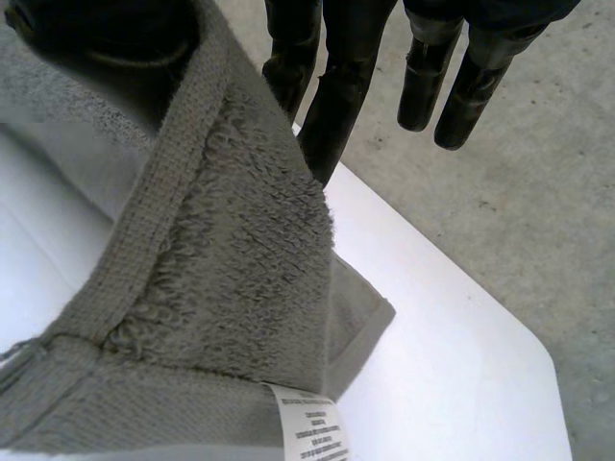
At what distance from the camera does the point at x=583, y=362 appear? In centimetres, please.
59.8 cm, roughly.

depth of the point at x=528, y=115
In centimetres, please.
I'd say 55.4 cm.

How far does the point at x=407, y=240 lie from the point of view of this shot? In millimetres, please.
621 mm from the camera.

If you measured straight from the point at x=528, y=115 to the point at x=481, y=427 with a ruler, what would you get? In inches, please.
Somewhere around 17.1 in.

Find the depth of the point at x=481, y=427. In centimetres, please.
Around 42.6 cm.

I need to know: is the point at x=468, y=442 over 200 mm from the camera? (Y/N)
Y

